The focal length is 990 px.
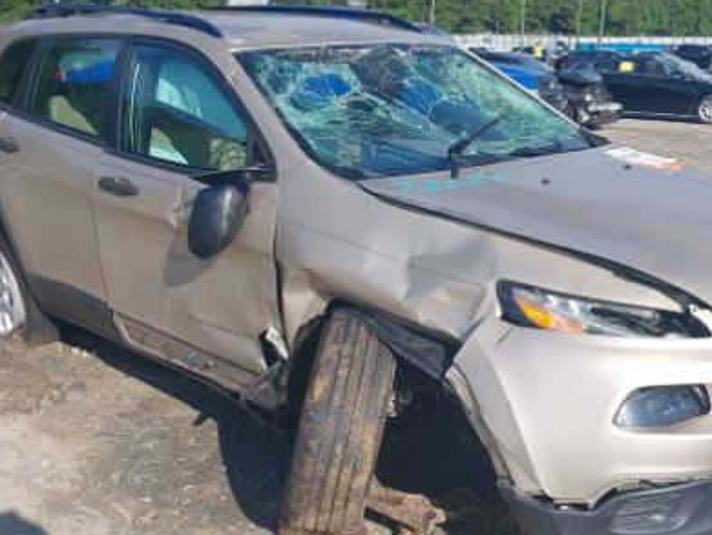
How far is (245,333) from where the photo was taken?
3742 mm

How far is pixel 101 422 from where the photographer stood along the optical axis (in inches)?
186

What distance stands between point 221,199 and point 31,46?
87.5 inches

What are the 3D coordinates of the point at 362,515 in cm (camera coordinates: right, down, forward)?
(2, 83, 331)

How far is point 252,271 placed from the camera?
3.63 meters

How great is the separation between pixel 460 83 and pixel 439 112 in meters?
0.38

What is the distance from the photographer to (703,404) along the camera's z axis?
109 inches

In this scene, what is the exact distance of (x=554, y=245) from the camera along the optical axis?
290 cm

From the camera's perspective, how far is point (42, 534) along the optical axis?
12.3ft

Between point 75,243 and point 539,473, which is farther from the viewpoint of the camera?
point 75,243

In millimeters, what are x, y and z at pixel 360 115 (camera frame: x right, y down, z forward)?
(19, -594, 3895)

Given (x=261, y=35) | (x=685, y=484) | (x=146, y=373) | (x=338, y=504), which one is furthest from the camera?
(x=146, y=373)

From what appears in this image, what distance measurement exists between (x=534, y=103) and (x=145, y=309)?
6.67 ft

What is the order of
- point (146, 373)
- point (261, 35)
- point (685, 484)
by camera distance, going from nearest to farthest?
1. point (685, 484)
2. point (261, 35)
3. point (146, 373)

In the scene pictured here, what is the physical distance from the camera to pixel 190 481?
4.13 metres

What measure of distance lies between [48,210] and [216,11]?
1318mm

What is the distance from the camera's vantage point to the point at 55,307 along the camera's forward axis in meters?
5.04

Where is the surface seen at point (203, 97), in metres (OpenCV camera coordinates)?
(-0.61, -0.68, 4.00)

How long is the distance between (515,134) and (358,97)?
2.27 feet

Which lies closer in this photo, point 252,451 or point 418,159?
point 418,159

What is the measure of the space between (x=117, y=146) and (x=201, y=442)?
1.35m

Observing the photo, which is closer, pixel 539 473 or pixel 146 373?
pixel 539 473

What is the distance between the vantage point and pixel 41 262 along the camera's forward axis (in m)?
4.96
